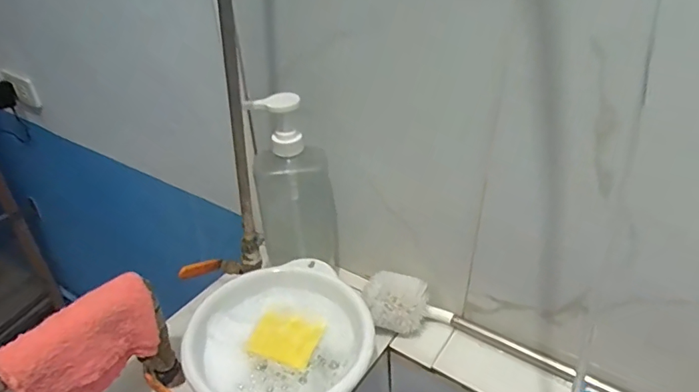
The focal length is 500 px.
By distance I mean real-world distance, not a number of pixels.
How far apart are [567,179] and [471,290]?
191 millimetres

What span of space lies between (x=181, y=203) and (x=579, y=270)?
3.485 ft

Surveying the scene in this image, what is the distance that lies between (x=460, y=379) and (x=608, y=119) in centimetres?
33.7

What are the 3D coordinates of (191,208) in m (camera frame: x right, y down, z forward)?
(-0.433, 0.035, 1.332)

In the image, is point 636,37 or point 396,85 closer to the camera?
point 636,37

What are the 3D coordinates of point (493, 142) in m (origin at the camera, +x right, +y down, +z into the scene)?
(0.138, -0.051, 0.494)

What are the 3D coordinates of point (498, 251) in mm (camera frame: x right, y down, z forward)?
(163, 61, 554)

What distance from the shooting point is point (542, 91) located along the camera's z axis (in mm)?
443

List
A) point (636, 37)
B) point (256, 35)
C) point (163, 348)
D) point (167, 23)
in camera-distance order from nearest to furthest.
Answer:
point (636, 37)
point (163, 348)
point (256, 35)
point (167, 23)

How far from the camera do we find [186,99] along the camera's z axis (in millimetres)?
1455

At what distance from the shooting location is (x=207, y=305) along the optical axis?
1.822 feet

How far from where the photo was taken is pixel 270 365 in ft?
1.75

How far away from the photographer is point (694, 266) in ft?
1.44

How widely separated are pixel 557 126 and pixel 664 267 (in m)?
0.16

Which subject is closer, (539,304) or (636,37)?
(636,37)

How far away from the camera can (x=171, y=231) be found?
137.3 cm

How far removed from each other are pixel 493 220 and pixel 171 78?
112.3 centimetres

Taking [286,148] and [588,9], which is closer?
[588,9]

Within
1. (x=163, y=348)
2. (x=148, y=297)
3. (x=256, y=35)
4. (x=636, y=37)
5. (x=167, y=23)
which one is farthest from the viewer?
(x=167, y=23)

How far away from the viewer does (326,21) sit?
0.57 metres

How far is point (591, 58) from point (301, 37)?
304 millimetres

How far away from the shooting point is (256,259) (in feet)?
2.02

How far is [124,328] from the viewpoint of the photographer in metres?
0.47
